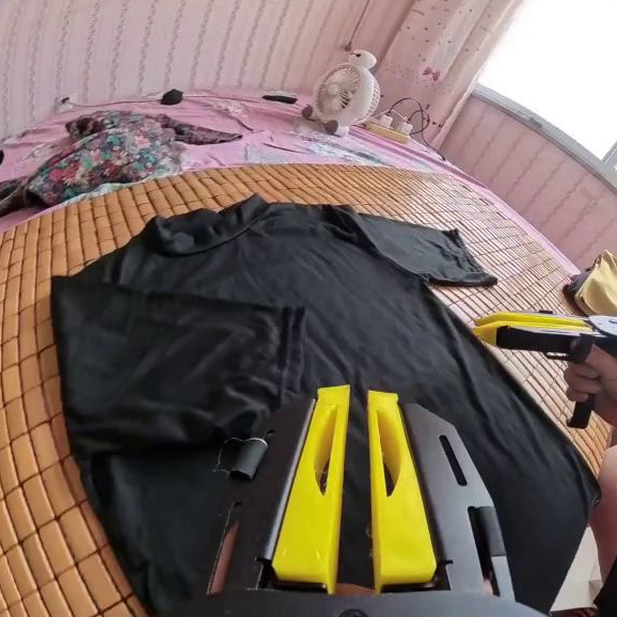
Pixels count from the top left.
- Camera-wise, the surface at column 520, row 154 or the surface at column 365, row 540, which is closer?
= surface at column 365, row 540
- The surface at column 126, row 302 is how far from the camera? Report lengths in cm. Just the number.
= 32.4
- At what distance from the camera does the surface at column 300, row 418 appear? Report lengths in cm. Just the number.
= 9.8
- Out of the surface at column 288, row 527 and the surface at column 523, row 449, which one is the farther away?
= surface at column 523, row 449
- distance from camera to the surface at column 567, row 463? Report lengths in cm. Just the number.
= 27.5
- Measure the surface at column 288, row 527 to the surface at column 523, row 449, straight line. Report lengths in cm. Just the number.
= 37.5
